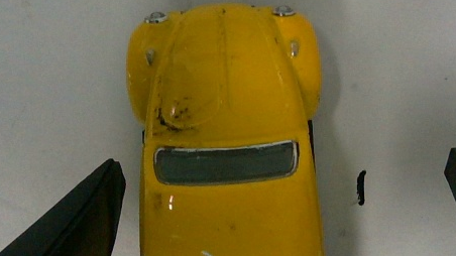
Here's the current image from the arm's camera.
Which way should I jog the tool to line it up with the yellow toy car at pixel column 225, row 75, left or right?
left
From the camera, how far is the yellow toy car? (in millimetres) Roughly is fine. Leave out the unit.
87
